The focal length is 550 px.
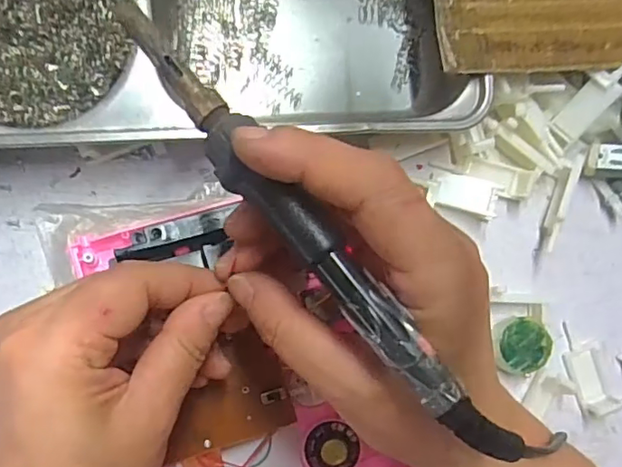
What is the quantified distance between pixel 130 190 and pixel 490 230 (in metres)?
0.209

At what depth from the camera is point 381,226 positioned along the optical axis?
0.164m

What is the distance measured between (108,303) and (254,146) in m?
0.074

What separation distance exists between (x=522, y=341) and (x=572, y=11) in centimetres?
17.5

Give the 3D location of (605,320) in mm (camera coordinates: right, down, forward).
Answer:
(182, 57, 346)

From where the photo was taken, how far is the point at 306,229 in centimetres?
17.5

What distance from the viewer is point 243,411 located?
259mm

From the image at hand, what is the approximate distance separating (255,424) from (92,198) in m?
0.149

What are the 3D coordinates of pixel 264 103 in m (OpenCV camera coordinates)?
(-0.026, -0.066, 0.317)

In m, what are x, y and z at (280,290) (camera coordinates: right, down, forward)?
(-0.011, 0.022, 0.196)

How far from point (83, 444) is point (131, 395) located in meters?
0.023

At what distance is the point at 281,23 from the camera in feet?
1.059

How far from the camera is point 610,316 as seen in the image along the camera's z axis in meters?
0.347

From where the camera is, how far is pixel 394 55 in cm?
33.4

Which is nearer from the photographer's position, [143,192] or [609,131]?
[143,192]

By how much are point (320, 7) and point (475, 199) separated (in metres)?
0.136

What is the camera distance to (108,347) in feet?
0.596

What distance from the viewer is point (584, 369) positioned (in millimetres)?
332

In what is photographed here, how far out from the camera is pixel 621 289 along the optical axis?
35.1 cm
